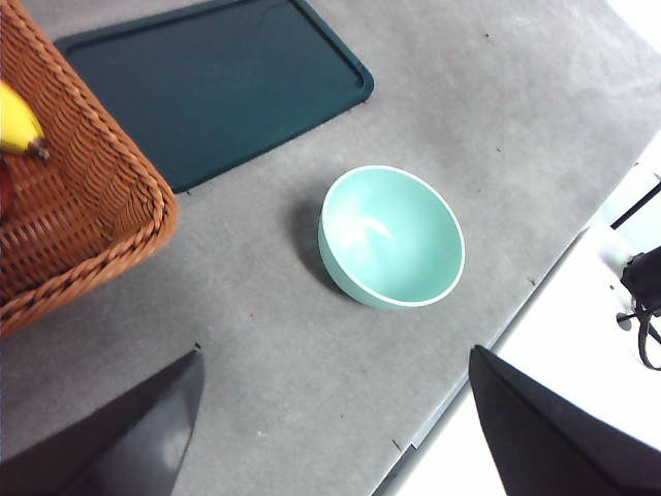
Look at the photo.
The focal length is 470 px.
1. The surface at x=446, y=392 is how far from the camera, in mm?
The surface at x=446, y=392 sits about 375 mm away.
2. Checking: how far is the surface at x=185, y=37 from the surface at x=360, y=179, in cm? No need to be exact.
Approximately 22 cm.
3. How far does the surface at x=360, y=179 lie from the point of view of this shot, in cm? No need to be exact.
About 38 cm.
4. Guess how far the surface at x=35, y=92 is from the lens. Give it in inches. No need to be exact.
12 in or so.
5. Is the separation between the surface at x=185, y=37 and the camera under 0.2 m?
No
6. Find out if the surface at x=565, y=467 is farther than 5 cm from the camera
Yes
